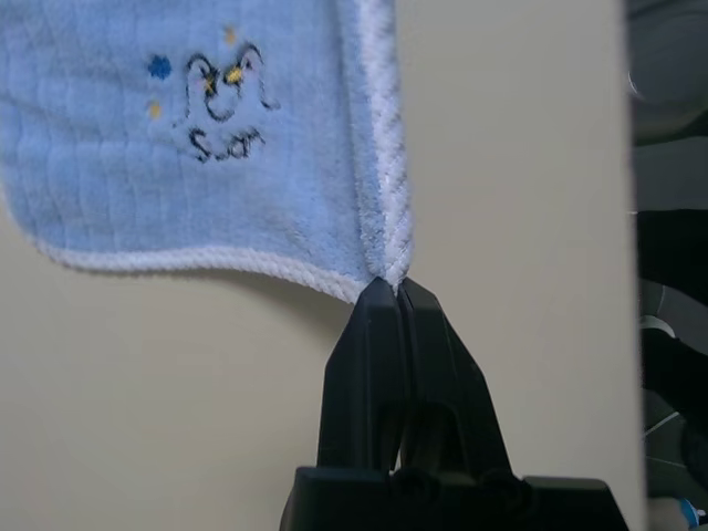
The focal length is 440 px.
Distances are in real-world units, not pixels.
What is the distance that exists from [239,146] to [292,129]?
25 mm

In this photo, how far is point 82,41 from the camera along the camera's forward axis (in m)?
0.179

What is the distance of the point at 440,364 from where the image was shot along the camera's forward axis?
0.086 m

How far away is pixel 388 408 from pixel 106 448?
0.195 metres

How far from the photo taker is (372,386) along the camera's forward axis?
0.080m

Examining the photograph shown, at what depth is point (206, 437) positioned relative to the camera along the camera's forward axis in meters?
0.211

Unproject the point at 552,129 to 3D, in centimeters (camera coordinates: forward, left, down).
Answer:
(18.4, -8.4, -5.9)

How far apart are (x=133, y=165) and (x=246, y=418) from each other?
0.127 metres

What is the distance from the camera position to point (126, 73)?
183 mm

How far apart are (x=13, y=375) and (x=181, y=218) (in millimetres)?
114

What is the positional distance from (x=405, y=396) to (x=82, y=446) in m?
0.205

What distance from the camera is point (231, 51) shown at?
0.181 meters

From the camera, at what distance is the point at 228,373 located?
0.207 metres

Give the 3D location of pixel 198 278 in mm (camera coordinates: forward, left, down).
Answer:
(200, 71, 5)

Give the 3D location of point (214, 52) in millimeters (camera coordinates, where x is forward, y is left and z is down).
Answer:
(181, 59, -90)

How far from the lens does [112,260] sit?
0.197 m

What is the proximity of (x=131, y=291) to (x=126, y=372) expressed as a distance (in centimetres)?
4.0

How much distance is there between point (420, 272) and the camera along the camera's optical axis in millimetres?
196
